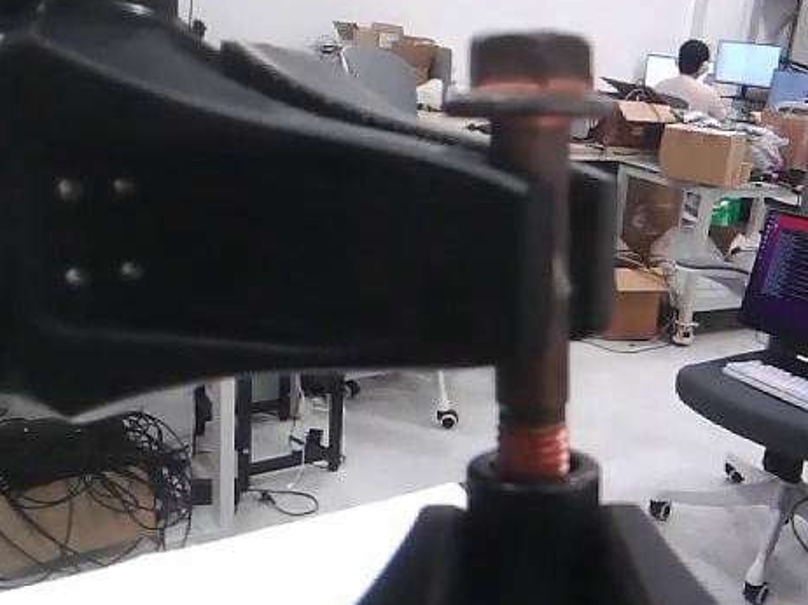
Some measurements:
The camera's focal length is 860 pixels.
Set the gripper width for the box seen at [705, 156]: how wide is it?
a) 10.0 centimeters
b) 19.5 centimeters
b
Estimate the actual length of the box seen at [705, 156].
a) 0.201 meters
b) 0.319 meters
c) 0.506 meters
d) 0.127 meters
b
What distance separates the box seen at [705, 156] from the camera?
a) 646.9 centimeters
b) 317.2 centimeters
b
